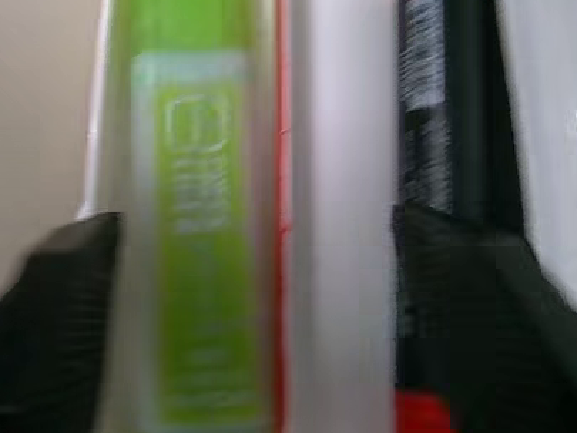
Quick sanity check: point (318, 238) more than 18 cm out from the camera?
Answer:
Nope
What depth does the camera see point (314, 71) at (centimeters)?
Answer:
Maybe 13.0 cm.
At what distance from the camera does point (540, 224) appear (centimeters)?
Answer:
12.5 cm or so.
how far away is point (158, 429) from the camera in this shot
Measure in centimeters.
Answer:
I'd estimate 10.2 cm.
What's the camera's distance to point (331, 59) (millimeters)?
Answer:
Depth: 132 mm.
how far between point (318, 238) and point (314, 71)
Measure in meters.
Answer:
About 0.039 m.
